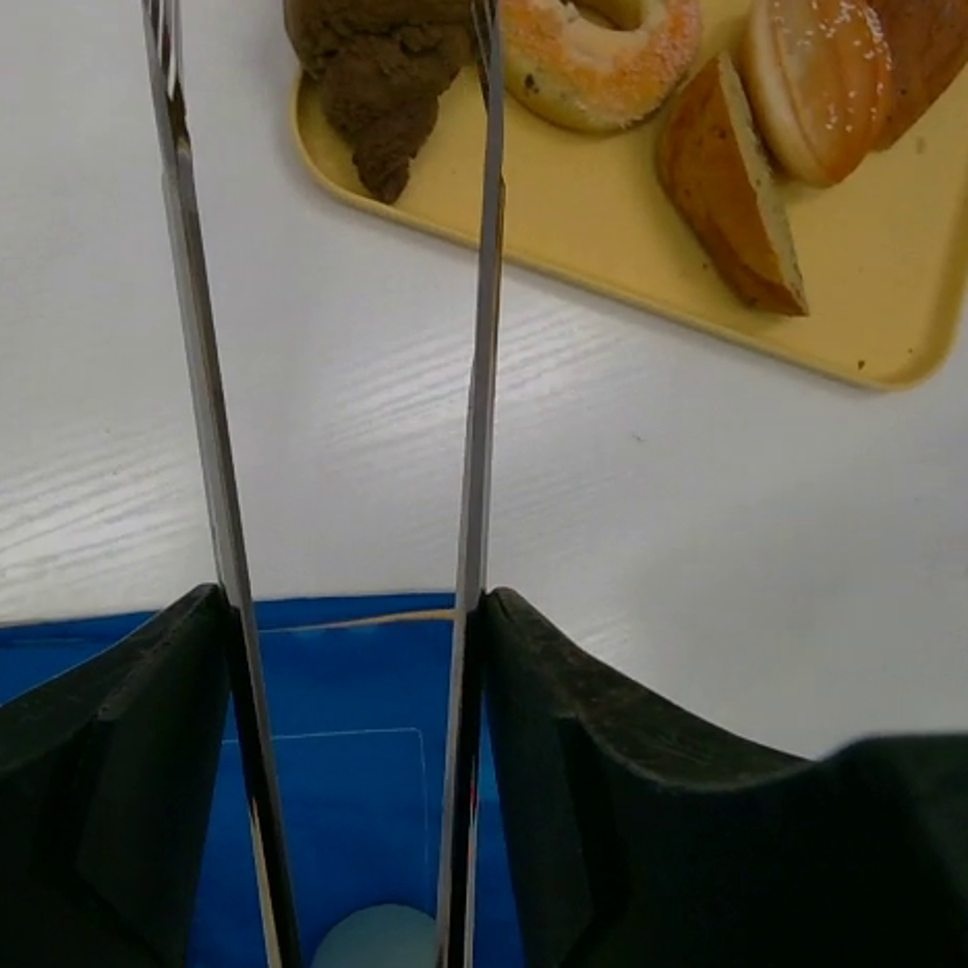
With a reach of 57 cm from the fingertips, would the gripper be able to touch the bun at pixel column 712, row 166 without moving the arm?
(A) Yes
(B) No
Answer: (A)
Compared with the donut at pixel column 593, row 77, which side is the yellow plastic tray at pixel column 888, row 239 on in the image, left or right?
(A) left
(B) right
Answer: (B)
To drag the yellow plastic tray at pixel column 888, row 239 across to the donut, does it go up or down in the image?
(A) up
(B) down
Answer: (A)
